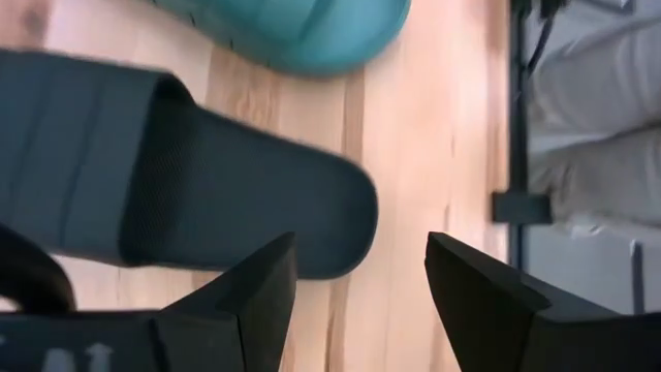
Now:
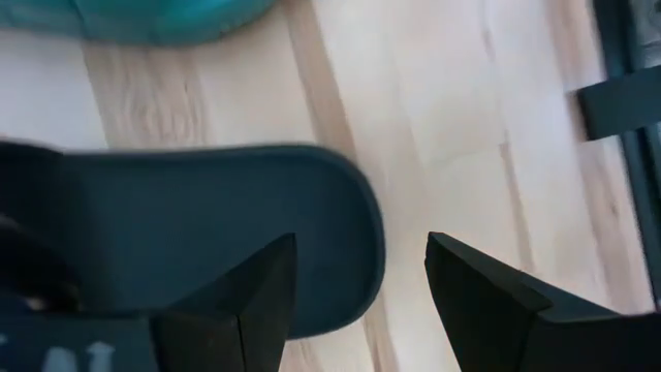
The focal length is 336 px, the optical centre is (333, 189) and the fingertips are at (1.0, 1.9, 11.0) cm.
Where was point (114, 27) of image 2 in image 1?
[255, 47]
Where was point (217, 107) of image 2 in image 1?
[285, 117]
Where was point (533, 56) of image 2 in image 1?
[474, 162]
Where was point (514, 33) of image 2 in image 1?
[468, 145]
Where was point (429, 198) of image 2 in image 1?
[397, 226]
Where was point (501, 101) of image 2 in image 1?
[451, 182]
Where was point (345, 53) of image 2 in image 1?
[373, 117]
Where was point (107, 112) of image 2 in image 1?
[212, 90]
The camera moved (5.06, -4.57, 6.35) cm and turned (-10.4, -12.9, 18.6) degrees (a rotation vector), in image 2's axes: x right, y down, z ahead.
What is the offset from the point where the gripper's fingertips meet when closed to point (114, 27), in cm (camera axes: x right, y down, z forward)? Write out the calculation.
Match in image 1: (255, 47)
Lens distortion: small
Without the rotation = (255, 47) rotated by (10.4, 12.9, -18.6) degrees = (275, 0)
Disparity in x = 275 − 114 = 161 px
Pixels from centre = 275 − 333 = -58 px
Depth = (focal length × move right − pixels from centre × move ahead) ÷ disparity = (336 × 5.06 − (-58) × 6.35) ÷ 161 = (1700.16 − (-368.3)) ÷ 161 = 2068.46 ÷ 161 = 12.8 cm
Right of the camera ≈ -8.5 cm
Down from the camera ≈ -6.3 cm
From the fingertips = (right, down, depth) − fingertips = (-8.5, -6.3, 12.8) − (1.0, 1.9, 11.0) = (-9.5, -8.2, 1.8) cm
Between the fingers? no
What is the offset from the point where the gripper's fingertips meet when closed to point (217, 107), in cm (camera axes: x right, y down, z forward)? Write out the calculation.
Match in image 1: (285, 117)
Lens distortion: small
Without the rotation = (285, 117) rotated by (10.4, 12.9, -18.6) degrees = (328, 60)
Disparity in x = 328 − 217 = 111 px
Pixels from centre = 328 − 333 = -5 px
Depth = (focal length × move right − pixels from centre × move ahead) ÷ disparity = (336 × 5.06 − (-5) × 6.35) ÷ 111 = (1700.16 − (-31.75)) ÷ 111 = 1731.91 ÷ 111 = 15.6 cm
Right of the camera = (x − centre x) × depth ÷ focal length = (217 − 333) × 15.6 ÷ 336 = -5.4 cm
Down from the camera = (y − centre y) × depth ÷ focal length = (107 − 189) × 15.6 ÷ 336 = -3.8 cm
From the fingertips = (right, down, depth) − fingertips = (-5.4, -3.8, 15.6) − (1.0, 1.9, 11.0) = (-6.4, -5.7, 4.6) cm
Between the fingers? no
